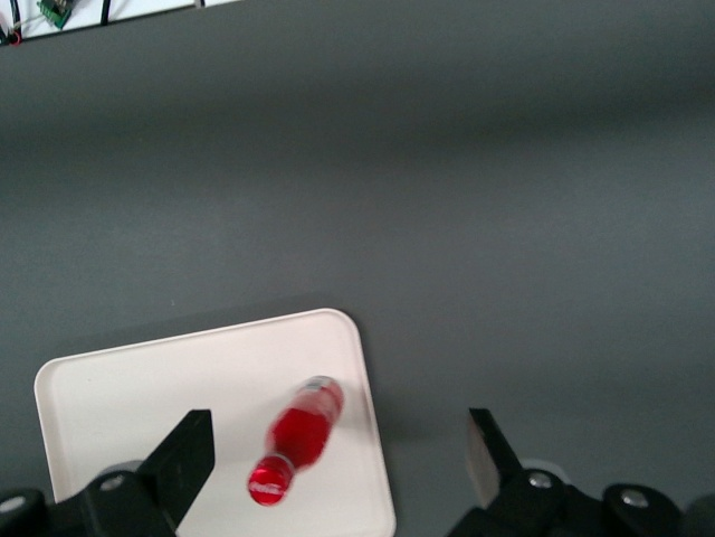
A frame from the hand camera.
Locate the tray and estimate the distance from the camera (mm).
<145, 392>, 464 mm

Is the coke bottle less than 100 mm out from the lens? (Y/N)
N.

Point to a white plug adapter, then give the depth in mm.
Can't see any white plug adapter.

